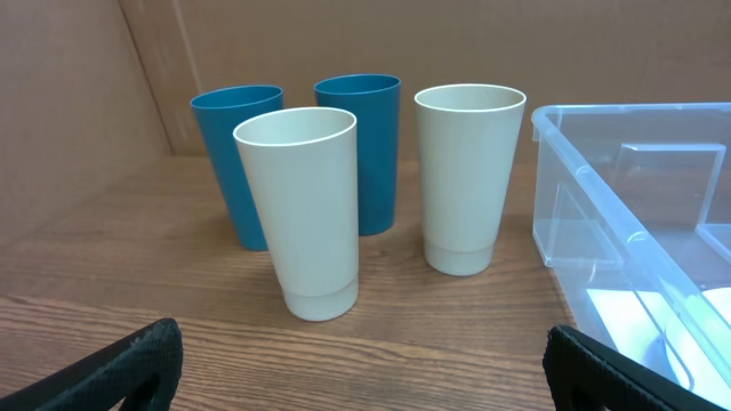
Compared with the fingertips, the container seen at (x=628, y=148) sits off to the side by 26.5 cm right.
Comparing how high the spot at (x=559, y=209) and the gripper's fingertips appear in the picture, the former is higher.
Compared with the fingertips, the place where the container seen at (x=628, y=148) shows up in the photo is higher.
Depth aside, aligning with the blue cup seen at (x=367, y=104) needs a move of 0.0 cm right and 0.5 cm up.
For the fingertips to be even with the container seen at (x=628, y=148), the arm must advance 29.0 cm.
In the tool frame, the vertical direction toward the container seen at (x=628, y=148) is down.
